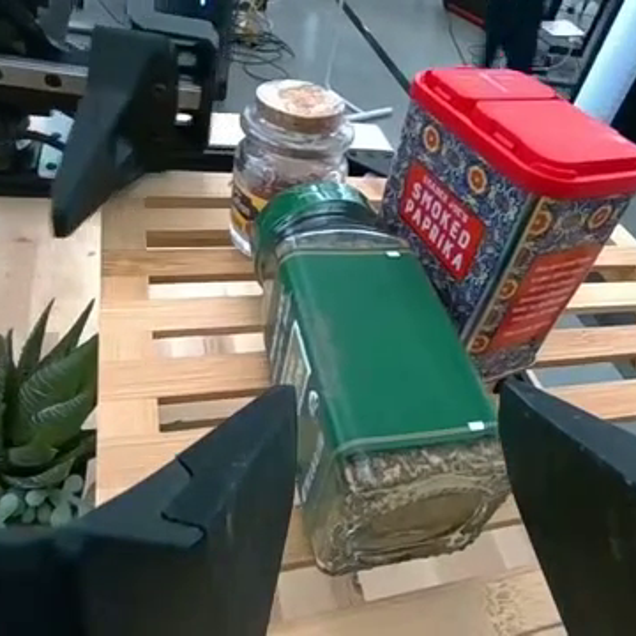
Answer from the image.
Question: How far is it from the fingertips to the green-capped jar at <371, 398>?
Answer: About 0.012 metres

